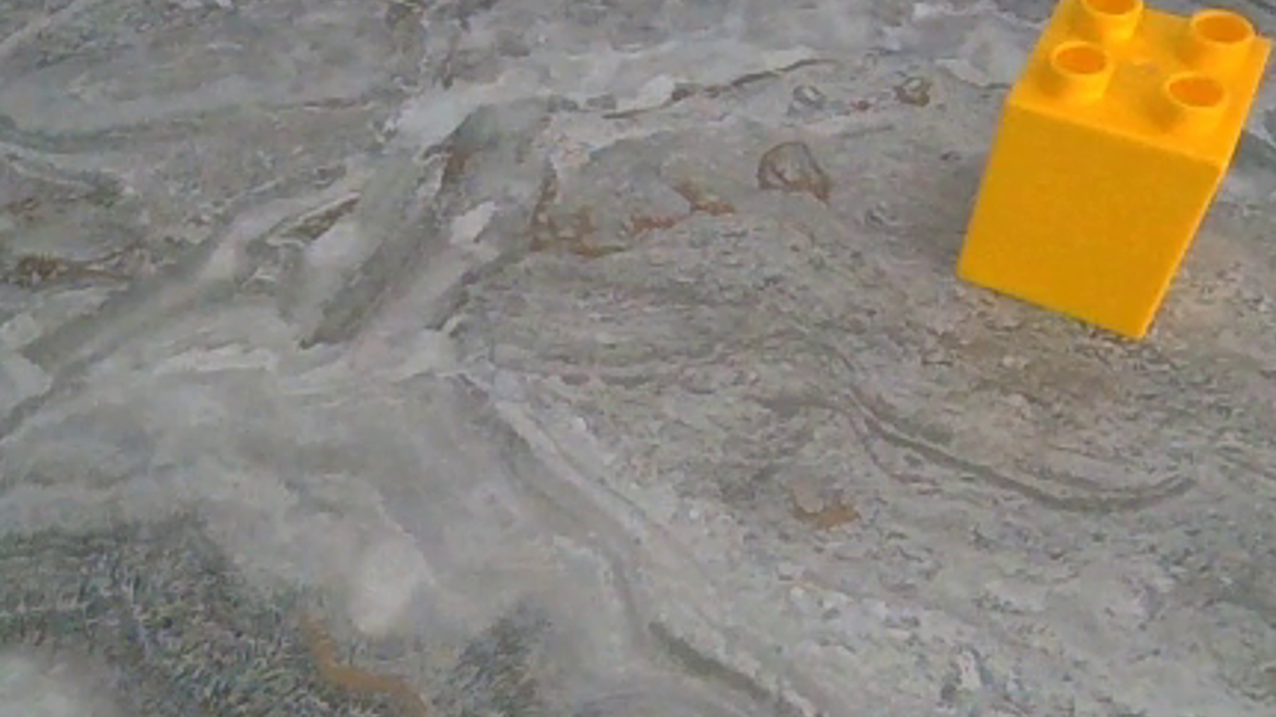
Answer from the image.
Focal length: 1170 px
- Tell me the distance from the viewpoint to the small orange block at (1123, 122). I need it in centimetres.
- Somewhere near 16.8 cm.
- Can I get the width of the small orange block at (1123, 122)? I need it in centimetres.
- Roughly 3.1 cm.
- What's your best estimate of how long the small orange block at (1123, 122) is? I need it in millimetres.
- I'd say 48 mm.
